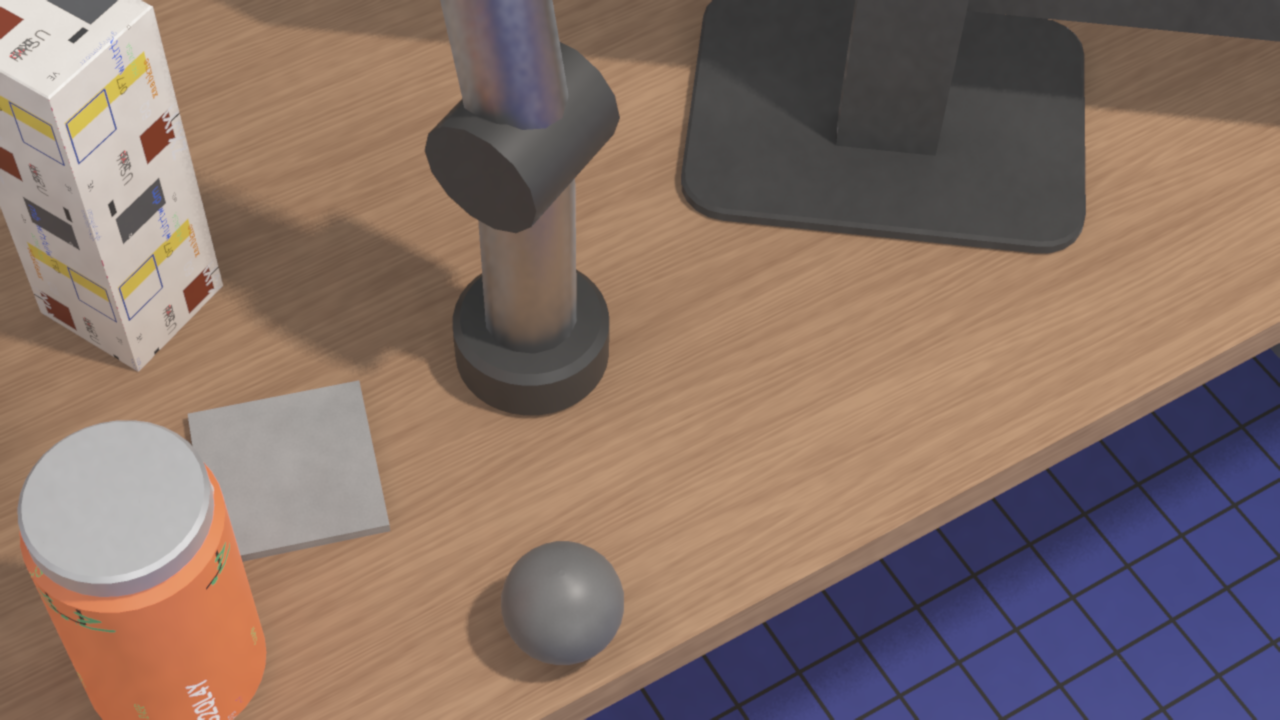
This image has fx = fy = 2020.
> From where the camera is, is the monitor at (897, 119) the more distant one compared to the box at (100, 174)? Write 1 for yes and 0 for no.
1
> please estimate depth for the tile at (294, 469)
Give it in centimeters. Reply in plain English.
It's roughly 99.0 cm from the lens.
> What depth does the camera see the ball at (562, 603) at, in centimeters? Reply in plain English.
Somewhere near 89.8 cm.
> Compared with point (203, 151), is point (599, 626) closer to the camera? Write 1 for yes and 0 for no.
1
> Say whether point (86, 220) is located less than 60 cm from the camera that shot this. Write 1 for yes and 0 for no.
0
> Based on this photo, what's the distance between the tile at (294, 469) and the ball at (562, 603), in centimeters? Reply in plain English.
About 17.2 cm, straight-line.
